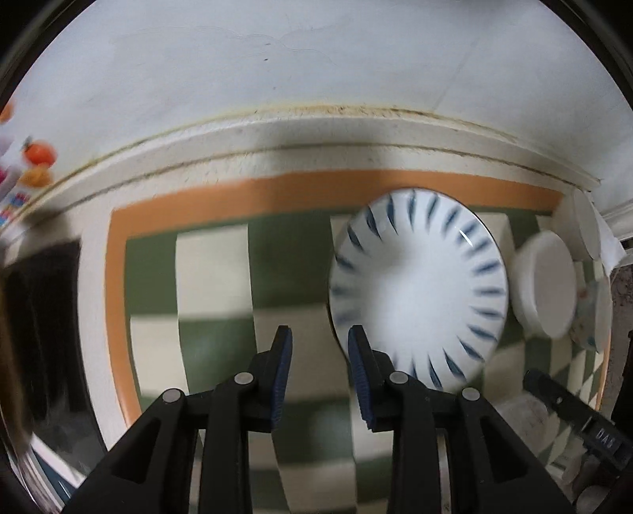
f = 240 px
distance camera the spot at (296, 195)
As far as I can tell, the spot at (296, 195) is 22.5 cm from the camera.
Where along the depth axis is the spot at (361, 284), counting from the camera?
In camera coordinates, the spot at (361, 284) has a depth of 21.0 cm.
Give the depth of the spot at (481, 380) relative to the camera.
The picture puts the spot at (481, 380) at a depth of 20.1 cm.
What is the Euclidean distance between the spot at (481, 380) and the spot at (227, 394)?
The vector from the spot at (481, 380) to the spot at (227, 394) has a length of 26.2 cm.
